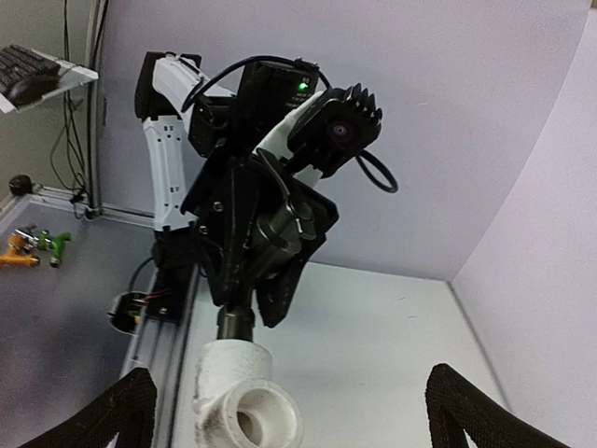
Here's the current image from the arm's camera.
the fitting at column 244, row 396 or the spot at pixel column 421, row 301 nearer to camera The fitting at column 244, row 396
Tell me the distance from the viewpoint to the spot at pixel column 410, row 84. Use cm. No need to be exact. 60 cm
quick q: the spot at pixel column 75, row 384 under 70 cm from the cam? Yes
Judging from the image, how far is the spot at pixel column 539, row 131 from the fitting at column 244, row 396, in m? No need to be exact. 0.95 m
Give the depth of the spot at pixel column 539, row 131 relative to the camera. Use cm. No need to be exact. 67 cm
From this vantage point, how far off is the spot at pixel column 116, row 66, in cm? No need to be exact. 53 cm
